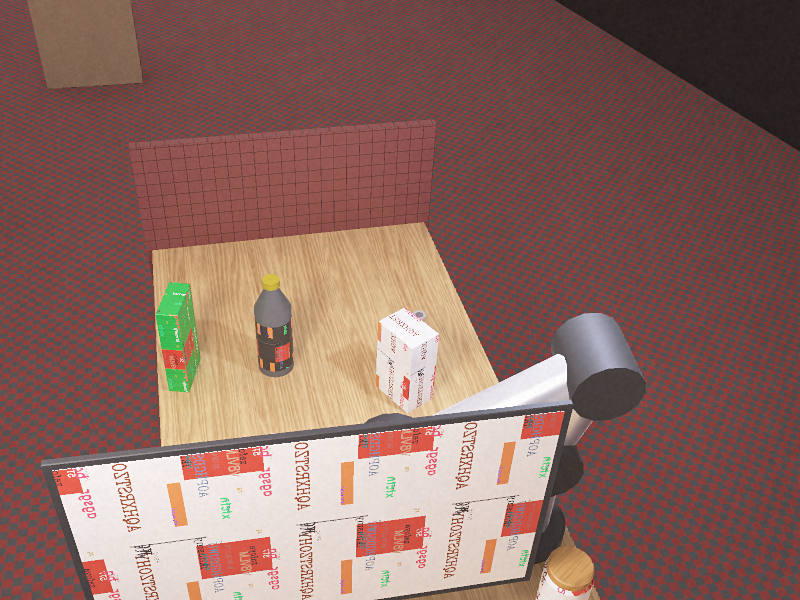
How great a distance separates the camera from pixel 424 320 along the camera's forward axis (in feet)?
5.61

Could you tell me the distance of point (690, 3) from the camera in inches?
170.80

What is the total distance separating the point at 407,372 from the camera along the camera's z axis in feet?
4.80

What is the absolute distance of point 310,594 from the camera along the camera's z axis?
107.5 cm

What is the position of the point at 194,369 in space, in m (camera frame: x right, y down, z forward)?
(-0.373, 0.126, 1.560)

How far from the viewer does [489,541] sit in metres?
1.08

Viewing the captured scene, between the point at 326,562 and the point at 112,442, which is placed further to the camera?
the point at 112,442

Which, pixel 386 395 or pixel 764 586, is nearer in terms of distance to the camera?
pixel 386 395

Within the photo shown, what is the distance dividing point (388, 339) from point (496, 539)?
47.6 centimetres

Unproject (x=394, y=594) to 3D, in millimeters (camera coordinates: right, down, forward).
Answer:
(-7, 381, 1112)

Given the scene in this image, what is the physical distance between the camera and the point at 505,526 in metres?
1.06

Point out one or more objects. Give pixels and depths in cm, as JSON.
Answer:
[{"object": "bottle", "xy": [273, 329], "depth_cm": 150.0}, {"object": "jar", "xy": [566, 575], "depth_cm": 115.4}]

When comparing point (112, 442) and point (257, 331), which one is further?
point (112, 442)

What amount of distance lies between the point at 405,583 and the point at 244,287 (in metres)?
0.84

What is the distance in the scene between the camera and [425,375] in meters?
1.49

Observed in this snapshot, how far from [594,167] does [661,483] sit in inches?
68.46

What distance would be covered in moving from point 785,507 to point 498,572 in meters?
1.59

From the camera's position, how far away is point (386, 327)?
4.784 feet
